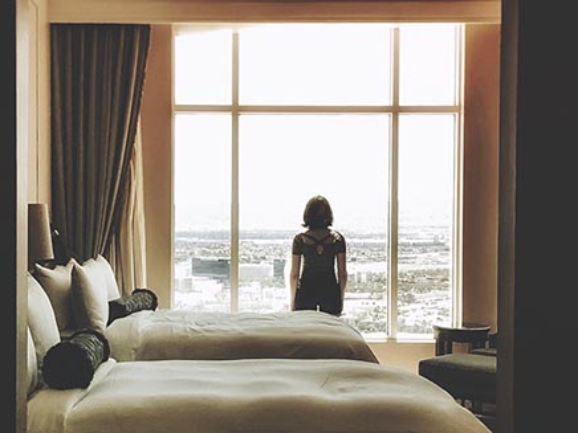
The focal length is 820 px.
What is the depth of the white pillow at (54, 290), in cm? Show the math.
Opposite edges: (58, 264), (60, 330)
Real size ~ 33.5 cm
Size in pixels = sqrt((60 - 58)**2 + (330 - 264)**2) = 66 px
Distance from the camera = focal length * real size / size in pixels = 820 * 33.5 / 66 = 416.2 cm
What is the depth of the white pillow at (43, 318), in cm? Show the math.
Opposite edges: (28, 275), (49, 349)
Real size ~ 31.2 cm
Size in pixels = sqrt((49 - 28)**2 + (349 - 275)**2) = 77 px
Distance from the camera = focal length * real size / size in pixels = 820 * 31.2 / 77 = 332.3 cm
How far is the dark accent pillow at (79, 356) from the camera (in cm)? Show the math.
Opposite edges: (42, 357), (109, 357)
Real size ~ 25.4 cm
Size in pixels = 109 - 42 = 67 px
Distance from the camera = focal length * real size / size in pixels = 820 * 25.4 / 67 = 310.9 cm
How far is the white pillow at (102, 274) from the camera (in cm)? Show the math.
Opposite edges: (92, 258), (116, 298)
Real size ~ 30.6 cm
Size in pixels = sqrt((116 - 92)**2 + (298 - 258)**2) = 47 px
Distance from the camera = focal length * real size / size in pixels = 820 * 30.6 / 47 = 533.9 cm
